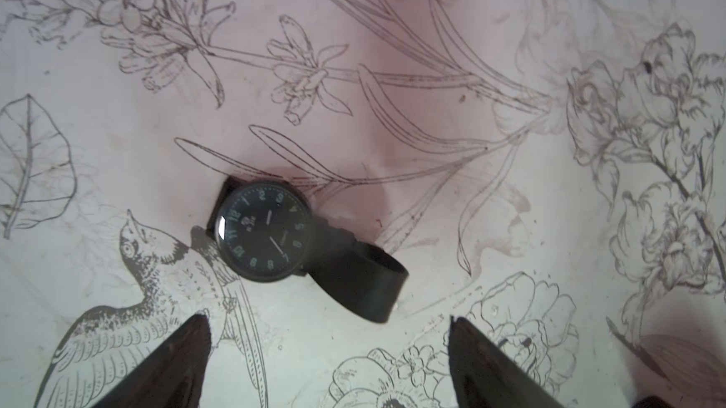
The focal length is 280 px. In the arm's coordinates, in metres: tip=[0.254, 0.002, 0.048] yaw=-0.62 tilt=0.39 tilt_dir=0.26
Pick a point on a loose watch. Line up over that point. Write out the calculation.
Loose watch: at (266, 231)
Spot straight below the gripper: (309, 271)
Error right in the image: about -0.019 m
Error up in the image: about 0.027 m
Image right, in the arm's axes = (cos(yaw), sin(yaw)) = (cos(-0.62), sin(-0.62)) = (0.814, -0.581)
Image up, in the arm's axes = (-sin(yaw), cos(yaw)) = (0.581, 0.814)
Move = error right * image right + error up * image up = -0.019 * (0.814, -0.581) + 0.027 * (0.581, 0.814) = (0.000, 0.033) m
Target = tip + move = (0.254, 0.002) + (0.000, 0.033) = (0.254, 0.035) m
Distance to move = sqrt(0.000^2 + 0.033^2) = 0.033 m
Lined up before moving (within 0.02 m)? 0.033 >= 0.02, so no
